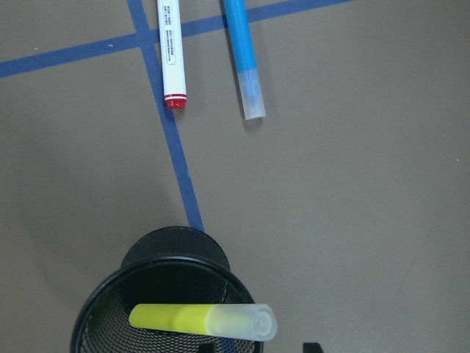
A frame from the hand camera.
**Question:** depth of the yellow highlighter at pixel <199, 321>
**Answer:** The depth is 6.3 inches.

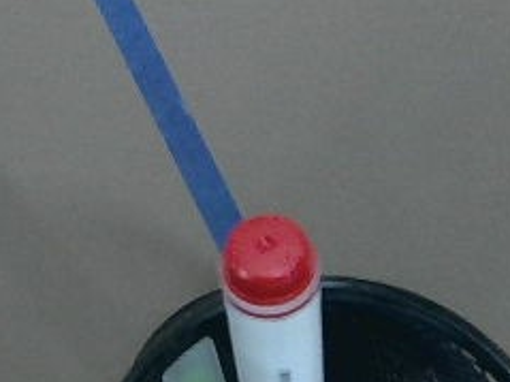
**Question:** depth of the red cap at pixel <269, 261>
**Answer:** The depth is 5.9 inches.

